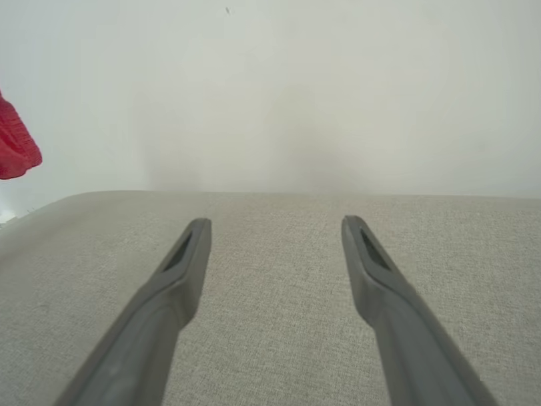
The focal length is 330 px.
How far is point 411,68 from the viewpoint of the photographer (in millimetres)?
462

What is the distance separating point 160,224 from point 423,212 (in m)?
0.31

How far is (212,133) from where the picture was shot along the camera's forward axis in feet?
2.12

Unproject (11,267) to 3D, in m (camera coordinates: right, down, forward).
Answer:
(-0.309, 0.077, 0.395)

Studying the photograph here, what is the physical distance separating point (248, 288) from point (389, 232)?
144 mm

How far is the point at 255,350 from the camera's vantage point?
21.6 centimetres

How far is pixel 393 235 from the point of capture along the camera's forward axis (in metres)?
0.30

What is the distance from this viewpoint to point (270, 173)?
636 millimetres

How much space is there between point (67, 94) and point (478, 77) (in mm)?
808

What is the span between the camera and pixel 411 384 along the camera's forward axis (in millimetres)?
62

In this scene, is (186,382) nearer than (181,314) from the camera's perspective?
No

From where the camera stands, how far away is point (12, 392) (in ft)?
0.77

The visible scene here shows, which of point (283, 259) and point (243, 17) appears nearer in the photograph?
point (283, 259)

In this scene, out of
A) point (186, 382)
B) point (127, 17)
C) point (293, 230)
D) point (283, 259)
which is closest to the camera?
point (186, 382)

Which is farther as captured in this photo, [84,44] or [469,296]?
[84,44]

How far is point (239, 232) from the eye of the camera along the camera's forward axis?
0.36 meters

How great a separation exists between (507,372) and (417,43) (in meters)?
0.43

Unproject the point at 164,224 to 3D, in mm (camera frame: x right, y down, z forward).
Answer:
(-130, 27, 409)

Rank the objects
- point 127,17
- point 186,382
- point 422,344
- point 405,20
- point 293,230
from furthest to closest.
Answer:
point 127,17, point 405,20, point 293,230, point 186,382, point 422,344

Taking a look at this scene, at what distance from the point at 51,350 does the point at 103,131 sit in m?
0.61

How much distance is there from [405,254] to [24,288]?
38.2 cm

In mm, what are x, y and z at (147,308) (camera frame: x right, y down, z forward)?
(-28, 24, 76)

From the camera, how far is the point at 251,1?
511 millimetres
